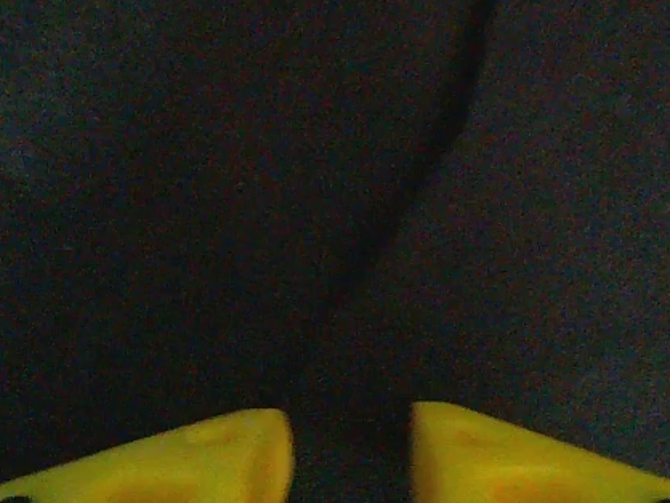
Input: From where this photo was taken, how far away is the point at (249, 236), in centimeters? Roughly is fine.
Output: 9cm
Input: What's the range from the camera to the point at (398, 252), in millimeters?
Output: 91mm
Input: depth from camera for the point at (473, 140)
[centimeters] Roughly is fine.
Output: 9cm
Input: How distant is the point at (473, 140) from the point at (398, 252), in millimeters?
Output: 19mm
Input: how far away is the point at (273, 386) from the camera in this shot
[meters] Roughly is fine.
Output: 0.10m
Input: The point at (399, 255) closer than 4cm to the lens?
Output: No
